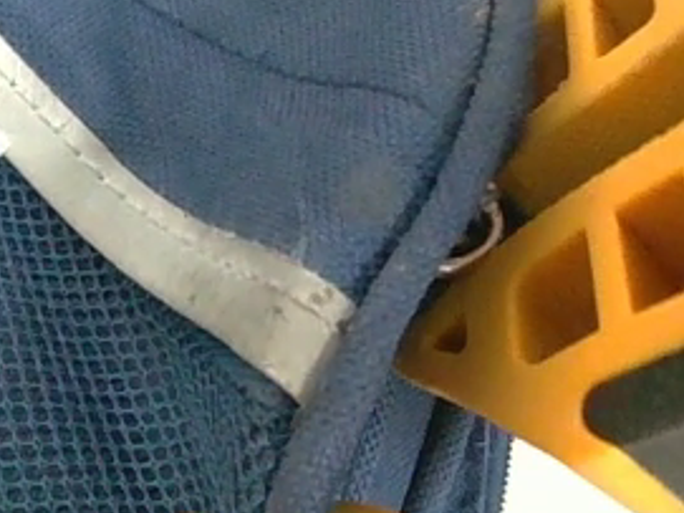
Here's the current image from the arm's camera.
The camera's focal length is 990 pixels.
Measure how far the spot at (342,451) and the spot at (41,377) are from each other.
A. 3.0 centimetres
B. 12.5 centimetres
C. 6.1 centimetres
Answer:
C
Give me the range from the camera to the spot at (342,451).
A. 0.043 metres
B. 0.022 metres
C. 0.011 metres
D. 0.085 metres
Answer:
D
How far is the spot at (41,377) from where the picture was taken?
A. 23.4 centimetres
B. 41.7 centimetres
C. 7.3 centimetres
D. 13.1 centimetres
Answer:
D
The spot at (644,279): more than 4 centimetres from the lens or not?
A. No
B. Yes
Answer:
B
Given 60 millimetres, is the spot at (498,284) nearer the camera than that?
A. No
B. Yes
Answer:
A
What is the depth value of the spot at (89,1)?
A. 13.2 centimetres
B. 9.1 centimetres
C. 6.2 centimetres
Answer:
A
